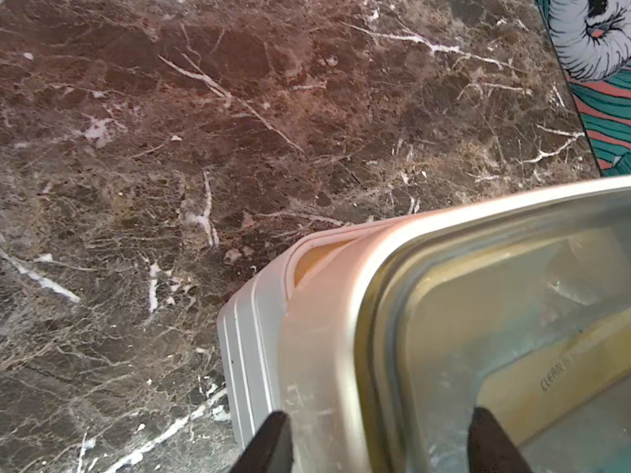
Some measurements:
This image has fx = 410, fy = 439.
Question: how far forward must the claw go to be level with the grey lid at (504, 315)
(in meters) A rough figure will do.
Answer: 0.04 m

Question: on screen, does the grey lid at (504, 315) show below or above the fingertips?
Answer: above

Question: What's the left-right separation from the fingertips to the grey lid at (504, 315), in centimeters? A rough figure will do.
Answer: 4 cm to the right

